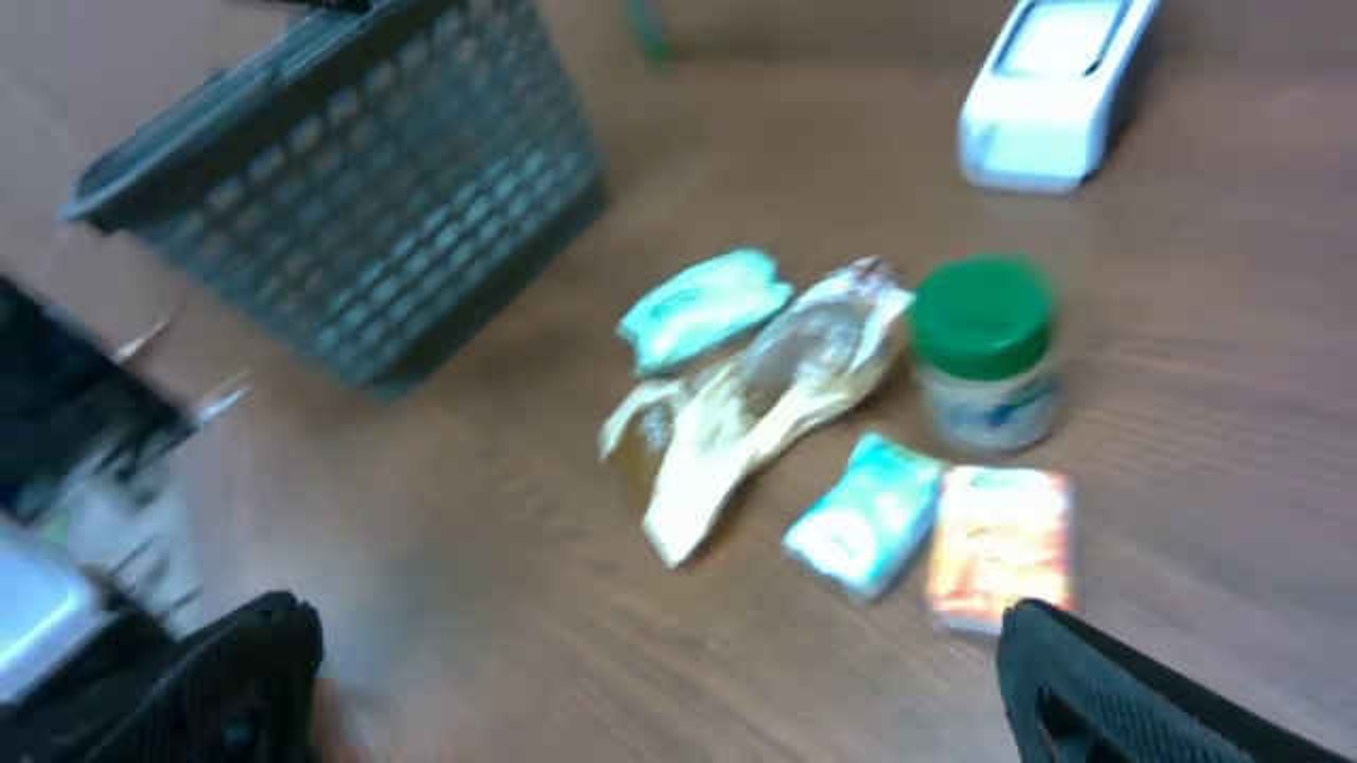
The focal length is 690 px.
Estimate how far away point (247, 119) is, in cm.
48.1
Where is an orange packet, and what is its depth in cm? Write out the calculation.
Position in the image: (1006, 507)
Edges: (999, 469), (999, 630)
Apparent size = 630 - 469 = 161 px
True size ~ 7.5 cm
Distance from the camera = focal length * true size / apparent size = 690 * 7.5 / 161 = 32.1 cm
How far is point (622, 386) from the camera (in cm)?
53.3
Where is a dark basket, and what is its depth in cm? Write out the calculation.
Position in the image: (361, 183)
Edges: (221, 294), (556, 58)
Apparent size = sqrt((556 - 221)**2 + (294 - 58)**2) = 410 px
True size ~ 34.6 cm
Distance from the camera = focal length * true size / apparent size = 690 * 34.6 / 410 = 58.2 cm
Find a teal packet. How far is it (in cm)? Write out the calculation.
Position in the image: (855, 539)
Edges: (829, 575), (913, 452)
Apparent size = sqrt((913 - 829)**2 + (575 - 452)**2) = 149 px
True size ~ 7.5 cm
Distance from the camera = focal length * true size / apparent size = 690 * 7.5 / 149 = 34.7 cm
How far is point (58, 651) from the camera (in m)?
0.320
